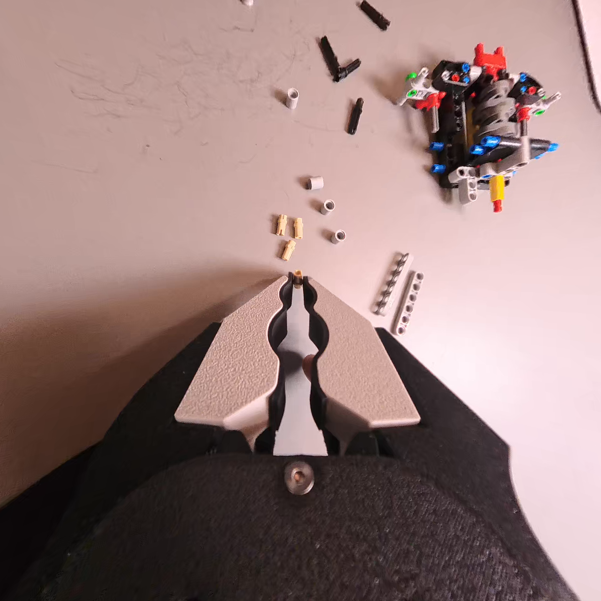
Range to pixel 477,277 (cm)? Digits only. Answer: 18.9
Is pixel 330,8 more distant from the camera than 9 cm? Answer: yes
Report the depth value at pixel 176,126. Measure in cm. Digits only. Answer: 14.7
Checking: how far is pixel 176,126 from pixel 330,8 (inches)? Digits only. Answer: 5.4
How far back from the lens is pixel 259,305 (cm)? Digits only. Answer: 10.6
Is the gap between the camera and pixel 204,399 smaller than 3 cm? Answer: no
